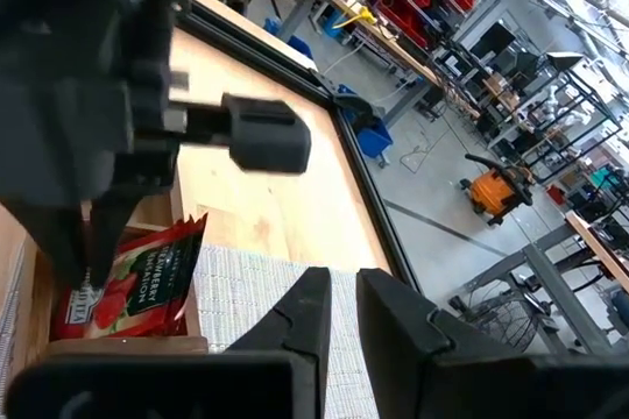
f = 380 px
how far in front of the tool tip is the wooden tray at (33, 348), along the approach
1.1 inches
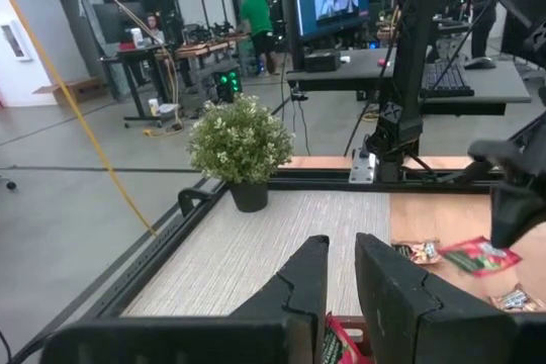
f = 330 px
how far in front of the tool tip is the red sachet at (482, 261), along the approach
12.1 inches
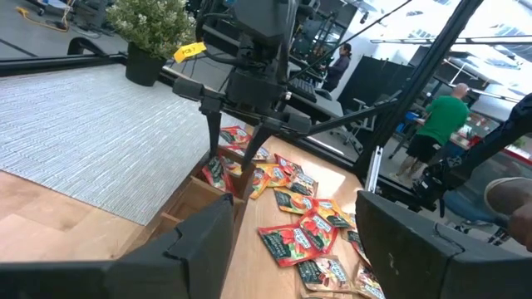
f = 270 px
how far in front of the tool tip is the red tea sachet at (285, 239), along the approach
8.2 inches
